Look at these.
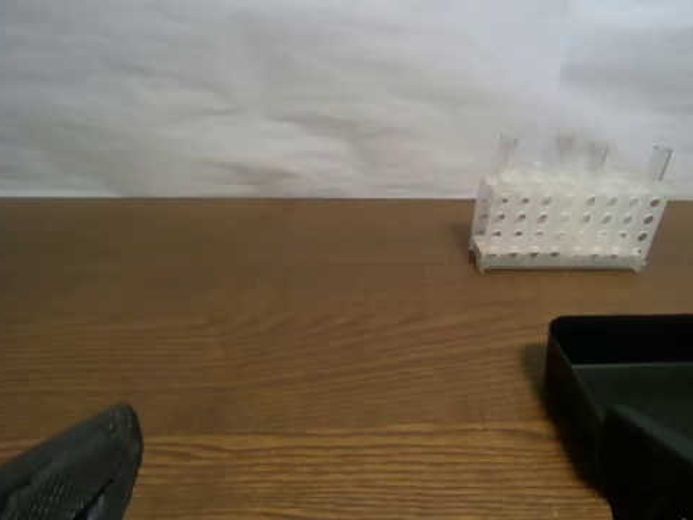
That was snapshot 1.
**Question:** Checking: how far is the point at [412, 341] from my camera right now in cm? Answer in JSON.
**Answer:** {"answer_cm": 38.3}

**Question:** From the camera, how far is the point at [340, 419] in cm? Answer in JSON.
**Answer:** {"answer_cm": 31.5}

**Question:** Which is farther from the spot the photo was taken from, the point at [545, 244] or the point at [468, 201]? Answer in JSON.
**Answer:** {"answer": "point at [468, 201]"}

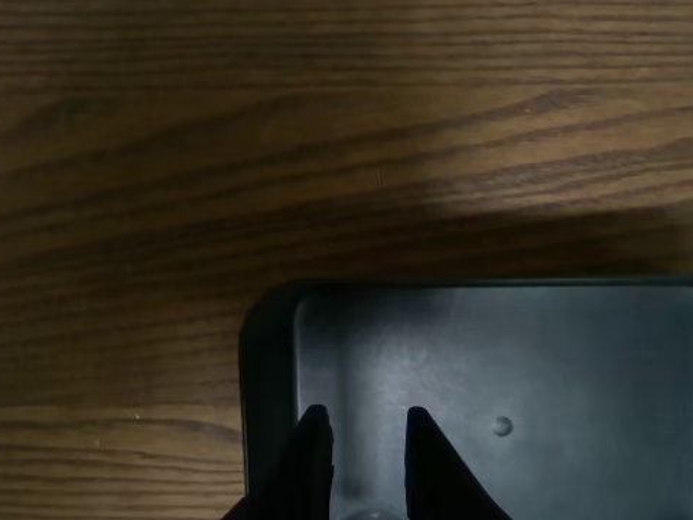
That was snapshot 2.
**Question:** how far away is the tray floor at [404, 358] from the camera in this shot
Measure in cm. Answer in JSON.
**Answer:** {"answer_cm": 17.9}

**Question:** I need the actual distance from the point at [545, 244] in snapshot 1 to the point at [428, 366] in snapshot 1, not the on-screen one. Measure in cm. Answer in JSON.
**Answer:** {"answer_cm": 18.8}

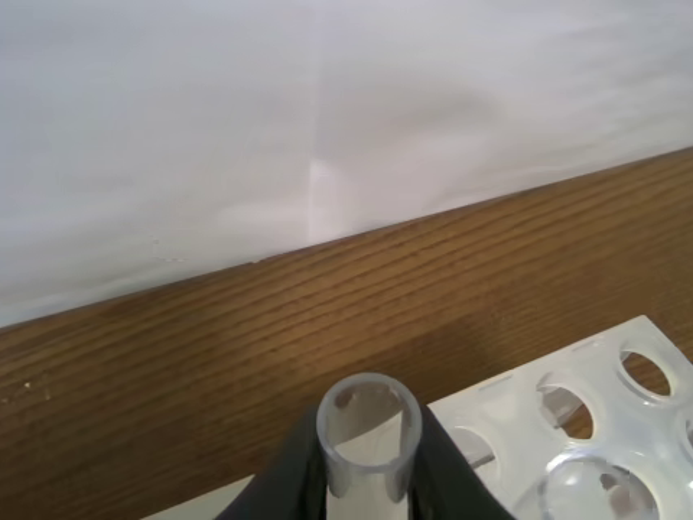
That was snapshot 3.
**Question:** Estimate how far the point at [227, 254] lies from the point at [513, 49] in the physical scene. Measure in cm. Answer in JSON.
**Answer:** {"answer_cm": 19.0}

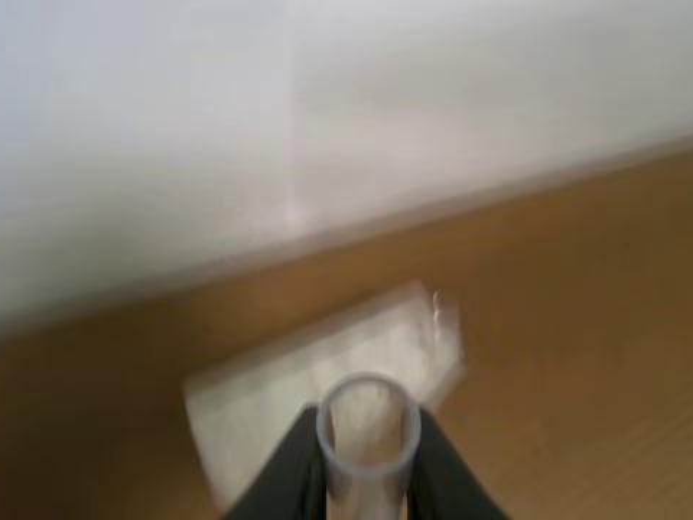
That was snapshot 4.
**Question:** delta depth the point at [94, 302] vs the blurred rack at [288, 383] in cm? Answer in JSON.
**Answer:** {"answer_cm": 11.4}

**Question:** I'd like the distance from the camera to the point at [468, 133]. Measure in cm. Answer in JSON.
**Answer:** {"answer_cm": 44.4}

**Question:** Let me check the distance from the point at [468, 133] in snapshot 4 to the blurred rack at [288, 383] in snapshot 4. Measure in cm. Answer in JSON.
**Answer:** {"answer_cm": 28.7}

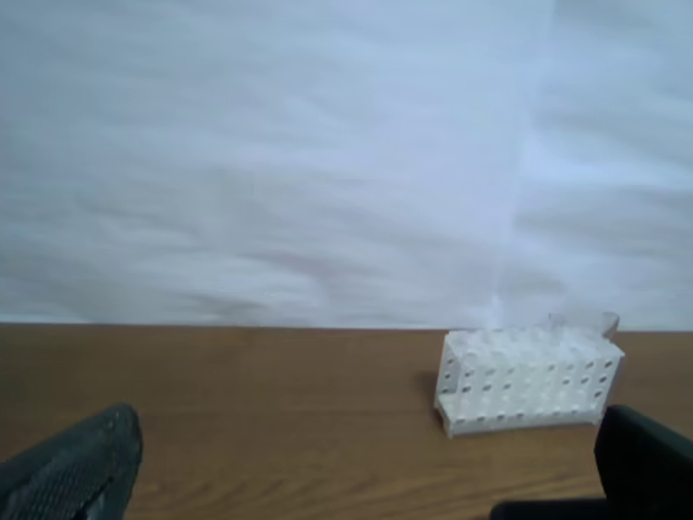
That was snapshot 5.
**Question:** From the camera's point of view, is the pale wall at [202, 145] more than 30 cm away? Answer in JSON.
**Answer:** {"answer": true}

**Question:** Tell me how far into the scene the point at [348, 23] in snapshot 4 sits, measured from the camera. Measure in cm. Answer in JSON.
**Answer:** {"answer_cm": 31.1}

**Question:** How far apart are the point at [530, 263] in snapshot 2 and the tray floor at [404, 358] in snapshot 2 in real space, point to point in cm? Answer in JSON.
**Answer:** {"answer_cm": 6.1}

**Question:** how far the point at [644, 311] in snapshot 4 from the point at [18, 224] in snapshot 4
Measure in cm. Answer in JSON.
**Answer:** {"answer_cm": 57.1}

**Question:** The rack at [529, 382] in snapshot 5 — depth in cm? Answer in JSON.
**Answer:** {"answer_cm": 46.5}

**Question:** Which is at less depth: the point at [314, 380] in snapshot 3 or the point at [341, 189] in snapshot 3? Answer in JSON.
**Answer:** {"answer": "point at [314, 380] in snapshot 3"}

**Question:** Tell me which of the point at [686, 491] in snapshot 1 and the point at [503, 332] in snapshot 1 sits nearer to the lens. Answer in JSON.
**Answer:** {"answer": "point at [686, 491] in snapshot 1"}

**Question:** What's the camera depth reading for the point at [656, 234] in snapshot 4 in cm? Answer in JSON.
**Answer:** {"answer_cm": 54.9}

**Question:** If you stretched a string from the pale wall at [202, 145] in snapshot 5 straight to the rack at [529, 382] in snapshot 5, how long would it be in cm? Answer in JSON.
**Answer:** {"answer_cm": 44.9}

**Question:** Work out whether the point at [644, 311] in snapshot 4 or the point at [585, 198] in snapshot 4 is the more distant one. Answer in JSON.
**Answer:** {"answer": "point at [585, 198] in snapshot 4"}

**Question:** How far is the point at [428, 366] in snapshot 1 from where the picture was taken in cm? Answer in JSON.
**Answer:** {"answer_cm": 35.9}

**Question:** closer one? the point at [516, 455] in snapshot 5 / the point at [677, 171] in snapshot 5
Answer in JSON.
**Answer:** {"answer": "point at [516, 455] in snapshot 5"}

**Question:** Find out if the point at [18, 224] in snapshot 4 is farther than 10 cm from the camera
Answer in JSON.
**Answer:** {"answer": true}

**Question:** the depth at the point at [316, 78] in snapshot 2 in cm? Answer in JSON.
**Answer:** {"answer_cm": 17.8}

